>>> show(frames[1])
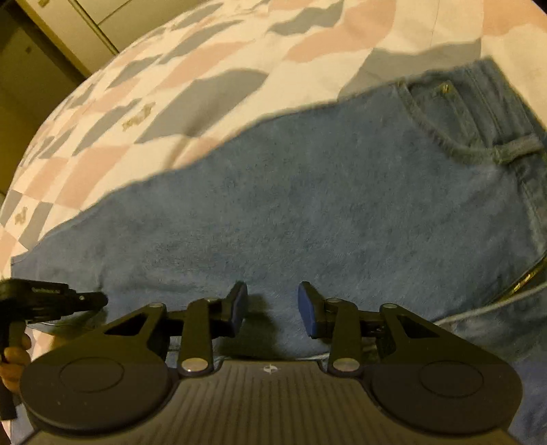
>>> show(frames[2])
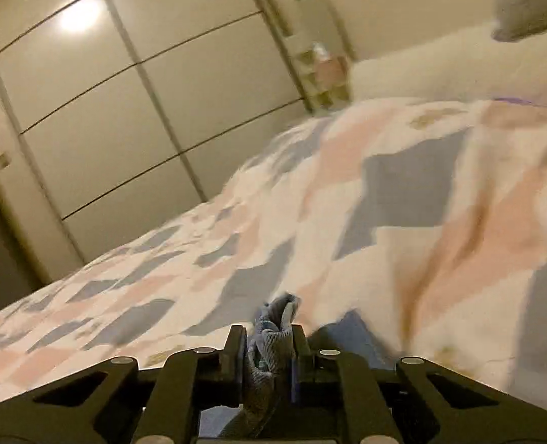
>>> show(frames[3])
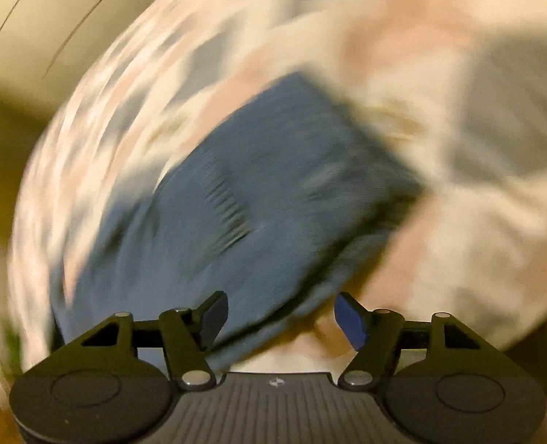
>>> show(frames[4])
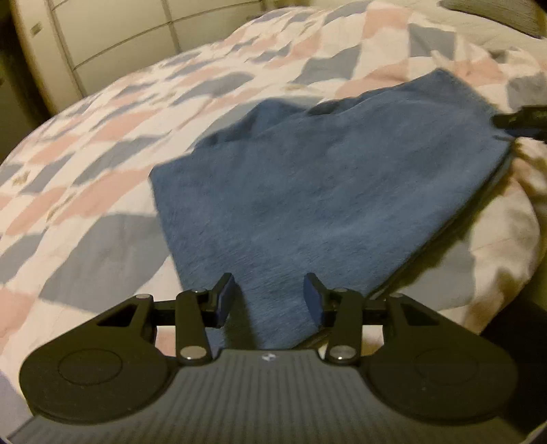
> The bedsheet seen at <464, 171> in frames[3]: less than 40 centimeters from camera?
Yes
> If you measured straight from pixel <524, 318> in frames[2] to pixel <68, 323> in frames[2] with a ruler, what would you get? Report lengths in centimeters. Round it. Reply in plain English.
I get 88 centimeters.
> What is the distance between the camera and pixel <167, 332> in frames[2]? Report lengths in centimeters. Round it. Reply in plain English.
Close to 52 centimeters.
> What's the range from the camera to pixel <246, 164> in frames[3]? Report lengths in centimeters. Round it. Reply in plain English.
The camera is 25 centimeters from pixel <246, 164> in frames[3].
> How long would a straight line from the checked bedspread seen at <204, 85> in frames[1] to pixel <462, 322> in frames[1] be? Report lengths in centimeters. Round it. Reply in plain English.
I get 39 centimeters.
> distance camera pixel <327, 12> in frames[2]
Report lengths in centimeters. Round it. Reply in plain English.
Approximately 147 centimeters.
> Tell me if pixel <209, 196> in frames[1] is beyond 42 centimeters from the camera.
No
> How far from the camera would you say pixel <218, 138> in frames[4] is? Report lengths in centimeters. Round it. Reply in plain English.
It's 27 centimeters away.
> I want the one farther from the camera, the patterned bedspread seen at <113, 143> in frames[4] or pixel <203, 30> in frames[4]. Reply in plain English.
Pixel <203, 30> in frames[4] is the farther one.
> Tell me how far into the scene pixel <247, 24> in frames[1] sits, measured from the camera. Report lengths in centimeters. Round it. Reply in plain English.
Estimated at 37 centimeters.
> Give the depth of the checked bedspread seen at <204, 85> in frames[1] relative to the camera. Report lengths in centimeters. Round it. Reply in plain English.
It's 32 centimeters away.
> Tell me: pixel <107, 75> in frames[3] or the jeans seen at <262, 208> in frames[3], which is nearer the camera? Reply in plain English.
The jeans seen at <262, 208> in frames[3] is closest.
